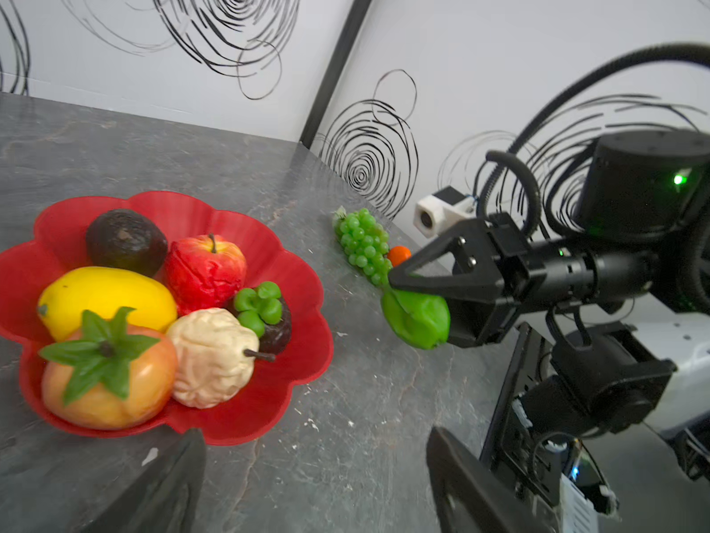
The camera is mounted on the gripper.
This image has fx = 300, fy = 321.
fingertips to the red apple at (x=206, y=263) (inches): 7
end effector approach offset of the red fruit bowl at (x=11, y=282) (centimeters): 11
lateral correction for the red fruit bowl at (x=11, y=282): left
